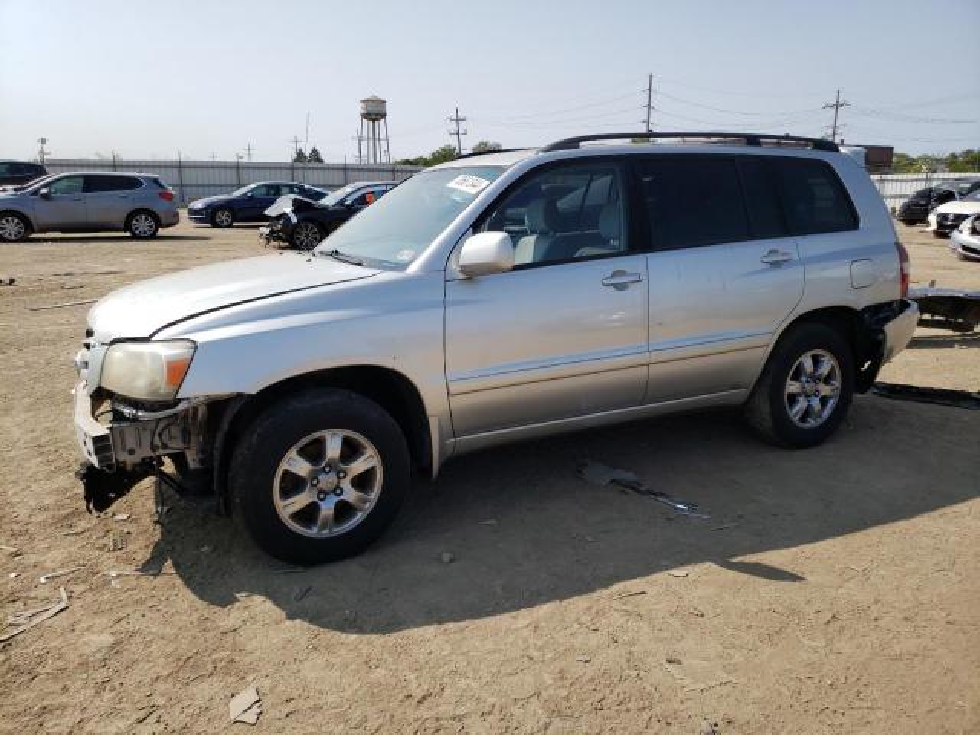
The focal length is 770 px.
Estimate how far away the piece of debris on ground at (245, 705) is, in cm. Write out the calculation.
Opposite edges: (250, 686), (250, 725)
True size ≈ 13.3 cm
Size in the image = 725 - 686 = 39 px
Distance from the camera = focal length * true size / size in the image = 770 * 13.3 / 39 = 262.6 cm
